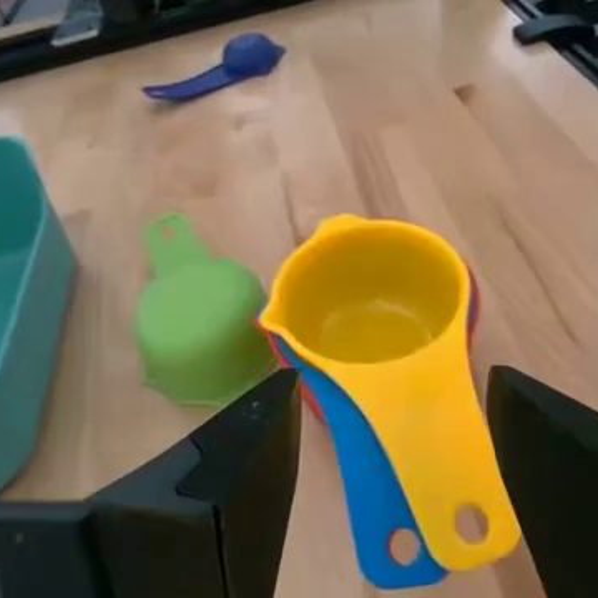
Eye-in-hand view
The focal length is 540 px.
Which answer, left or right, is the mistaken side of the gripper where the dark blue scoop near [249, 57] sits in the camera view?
right
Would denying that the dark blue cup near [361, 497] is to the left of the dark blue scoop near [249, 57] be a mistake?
no
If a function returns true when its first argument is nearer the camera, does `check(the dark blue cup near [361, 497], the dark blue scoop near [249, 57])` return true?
yes
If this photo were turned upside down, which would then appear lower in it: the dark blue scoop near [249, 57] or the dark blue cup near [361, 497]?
the dark blue scoop
